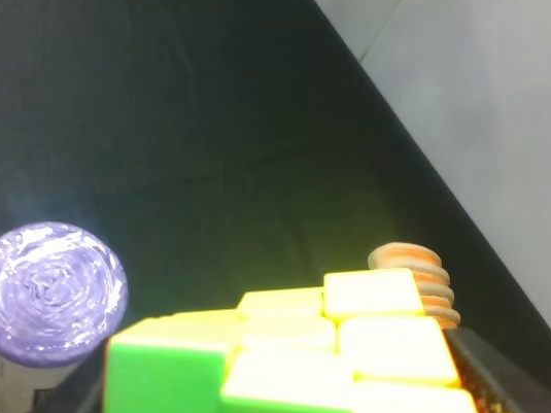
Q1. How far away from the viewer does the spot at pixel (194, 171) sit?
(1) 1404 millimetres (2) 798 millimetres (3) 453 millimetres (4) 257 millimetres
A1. (3) 453 millimetres

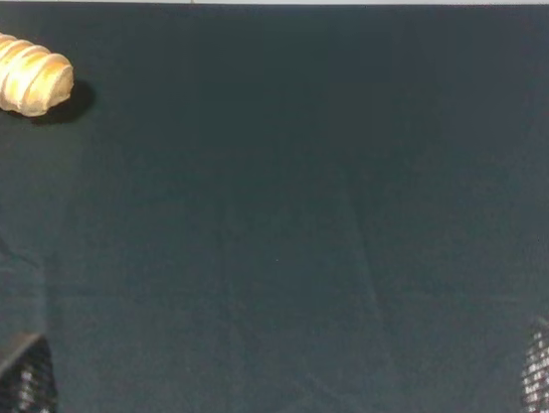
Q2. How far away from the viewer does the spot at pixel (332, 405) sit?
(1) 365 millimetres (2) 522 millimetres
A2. (1) 365 millimetres

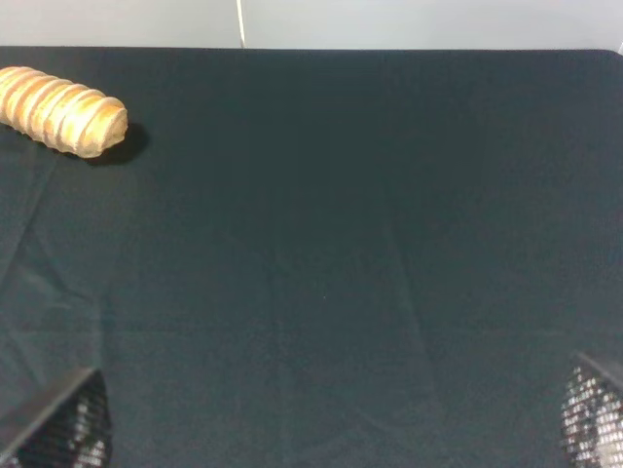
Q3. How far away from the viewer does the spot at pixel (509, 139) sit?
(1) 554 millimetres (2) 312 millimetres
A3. (1) 554 millimetres

